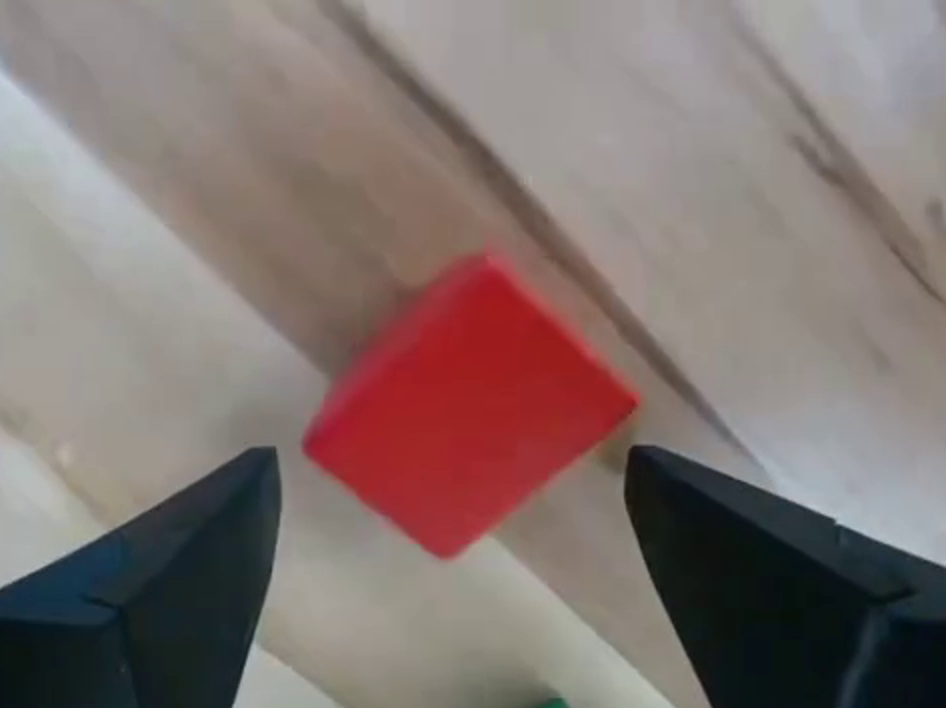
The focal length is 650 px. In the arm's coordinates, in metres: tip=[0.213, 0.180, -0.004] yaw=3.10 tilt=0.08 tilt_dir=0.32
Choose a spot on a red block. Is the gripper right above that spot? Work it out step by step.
Red block: pixel (479, 399)
Where the gripper would land: (464, 471)
Offset right in the picture ≈ 0.001 m
Offset up in the picture ≈ 0.019 m
Picture right, in the arm's axes = (cos(yaw), sin(yaw)) = (cos(3.10), sin(3.10)) = (-0.999, 0.042)
Picture up, in the arm's axes = (-sin(yaw), cos(yaw)) = (-0.042, -0.999)
Move = offset right × picture right + offset up × picture up = 0.001 × (-0.999, 0.042) + 0.019 × (-0.042, -0.999) = (-0.002, -0.019) m
Target = tip + move = (0.213, 0.180) + (-0.002, -0.019) = (0.211, 0.161) m
Length of the move = √((-0.002)² + (-0.019)²) = 0.019 m
Lined up (within 0.02 m)? 0.019 < 0.02, so yes
